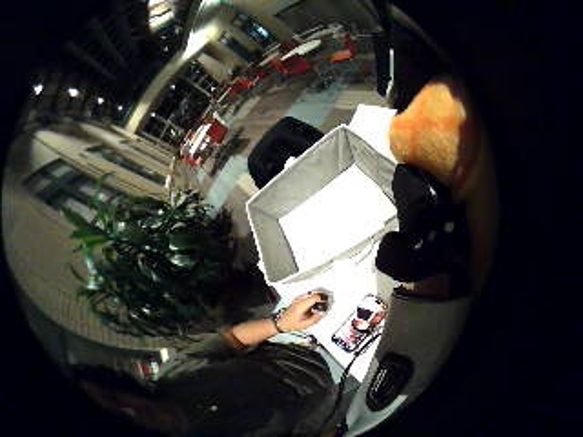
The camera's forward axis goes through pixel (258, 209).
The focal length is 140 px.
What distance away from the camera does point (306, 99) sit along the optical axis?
163.0cm

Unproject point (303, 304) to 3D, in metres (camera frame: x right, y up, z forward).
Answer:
(0.097, -0.211, 0.263)

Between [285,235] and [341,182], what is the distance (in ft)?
0.782

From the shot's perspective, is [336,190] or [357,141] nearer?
[357,141]

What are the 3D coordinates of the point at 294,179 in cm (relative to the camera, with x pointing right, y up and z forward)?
(9.5, 8.0, 36.8)

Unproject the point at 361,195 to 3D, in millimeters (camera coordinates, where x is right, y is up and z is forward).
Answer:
(279, 36, 330)

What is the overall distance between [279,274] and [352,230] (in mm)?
215

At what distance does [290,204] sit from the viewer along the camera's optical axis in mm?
438

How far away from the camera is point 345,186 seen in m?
0.368

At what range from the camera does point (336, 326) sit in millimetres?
246

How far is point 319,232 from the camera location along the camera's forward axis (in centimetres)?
37.8

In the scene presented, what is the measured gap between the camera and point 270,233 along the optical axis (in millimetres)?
383

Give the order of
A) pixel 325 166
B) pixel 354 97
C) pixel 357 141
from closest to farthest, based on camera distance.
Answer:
pixel 357 141, pixel 325 166, pixel 354 97

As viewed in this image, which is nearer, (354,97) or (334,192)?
(334,192)

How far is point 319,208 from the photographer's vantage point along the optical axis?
1.316 ft

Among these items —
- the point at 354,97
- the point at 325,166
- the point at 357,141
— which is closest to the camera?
the point at 357,141

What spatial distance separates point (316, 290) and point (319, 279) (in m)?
0.031

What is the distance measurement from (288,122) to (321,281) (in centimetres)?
67.2

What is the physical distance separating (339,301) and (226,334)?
0.391 metres

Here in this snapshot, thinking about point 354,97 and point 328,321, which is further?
point 354,97

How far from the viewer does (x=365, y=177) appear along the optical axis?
0.335 m

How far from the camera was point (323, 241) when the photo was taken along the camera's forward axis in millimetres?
362

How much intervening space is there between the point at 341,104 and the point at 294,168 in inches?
63.96
